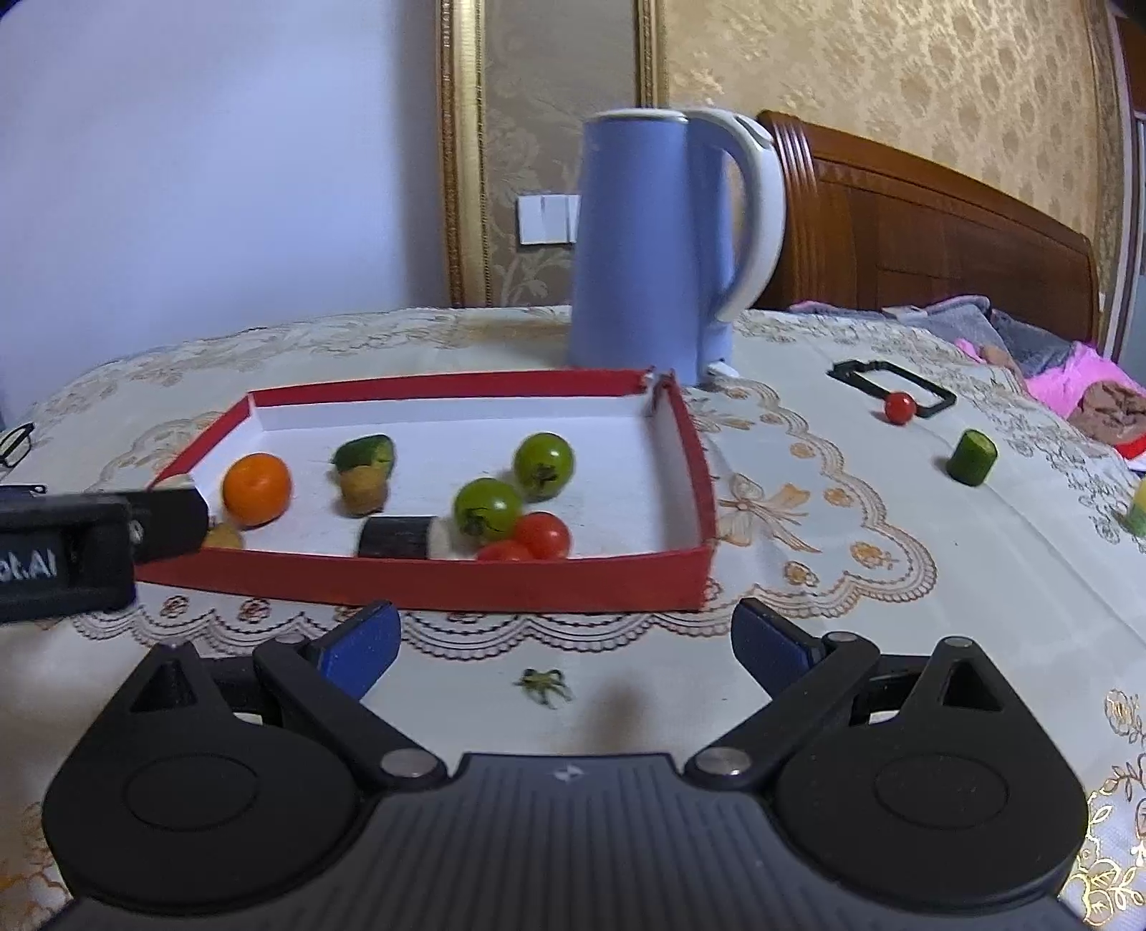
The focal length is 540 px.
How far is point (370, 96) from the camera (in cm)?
75.0
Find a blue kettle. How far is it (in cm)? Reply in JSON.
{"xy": [644, 242], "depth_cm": 38.1}
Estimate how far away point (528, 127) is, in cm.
78.0
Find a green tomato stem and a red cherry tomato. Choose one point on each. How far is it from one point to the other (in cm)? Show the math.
Green tomato stem: at (545, 684), depth ≈ 19.1 cm
Red cherry tomato: at (898, 406), depth ≈ 37.1 cm
Offset in the image plane ≈ 30.7 cm
Depth offset = 37.1 - 19.1 = 18.0 cm
Distance = √(offset in the image plane² + depth offset²) = √(30.7² + 18.0²) = 35.6 cm
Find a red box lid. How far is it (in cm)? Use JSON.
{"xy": [431, 581], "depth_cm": 20.8}
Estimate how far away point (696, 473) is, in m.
0.267
